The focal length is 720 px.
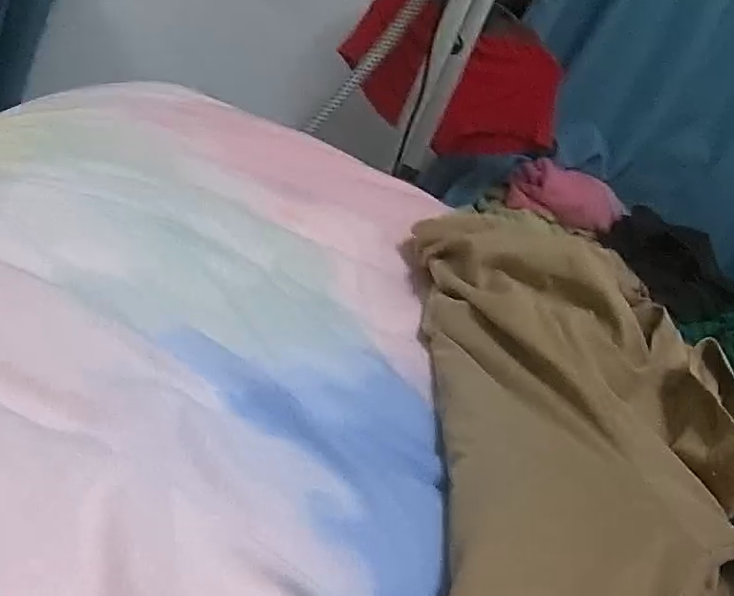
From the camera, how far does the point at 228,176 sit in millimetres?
444

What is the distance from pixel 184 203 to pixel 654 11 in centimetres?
138.3

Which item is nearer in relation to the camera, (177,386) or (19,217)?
(177,386)

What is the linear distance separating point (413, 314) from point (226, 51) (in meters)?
1.323

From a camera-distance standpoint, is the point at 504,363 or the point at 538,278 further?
the point at 538,278

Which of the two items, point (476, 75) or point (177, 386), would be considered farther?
point (476, 75)

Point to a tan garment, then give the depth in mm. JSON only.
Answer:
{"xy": [571, 392], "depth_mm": 346}

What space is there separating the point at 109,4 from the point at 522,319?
149.4 cm

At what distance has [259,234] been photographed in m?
0.397

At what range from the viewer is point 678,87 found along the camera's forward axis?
57.11 inches

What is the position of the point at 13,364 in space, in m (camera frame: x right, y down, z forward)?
(-0.119, 0.019, 0.221)

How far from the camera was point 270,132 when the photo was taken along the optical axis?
557mm

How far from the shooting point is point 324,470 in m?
0.247

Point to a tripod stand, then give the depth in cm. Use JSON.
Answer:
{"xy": [456, 0], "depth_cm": 99.3}

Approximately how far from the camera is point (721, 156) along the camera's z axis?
1.520 m

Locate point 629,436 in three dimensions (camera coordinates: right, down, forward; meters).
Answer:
(0.129, 0.061, 0.326)

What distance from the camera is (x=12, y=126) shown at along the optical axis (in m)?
0.416

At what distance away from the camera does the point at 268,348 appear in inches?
11.87

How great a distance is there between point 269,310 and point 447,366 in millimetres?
90
